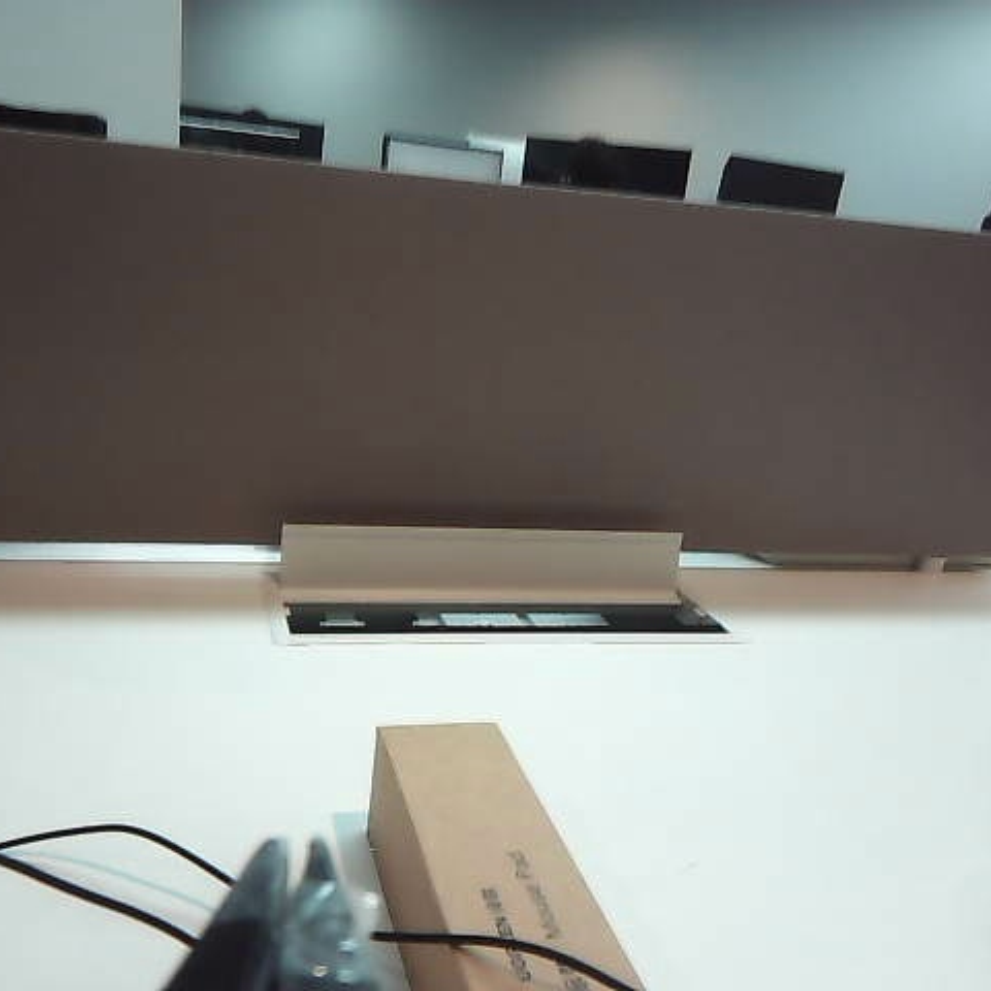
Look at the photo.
The lateral correction needed for the cardboard box seen at (x=473, y=857) is to the right.
In this image, the depth of the cardboard box seen at (x=473, y=857) is roughly 0.40 m.
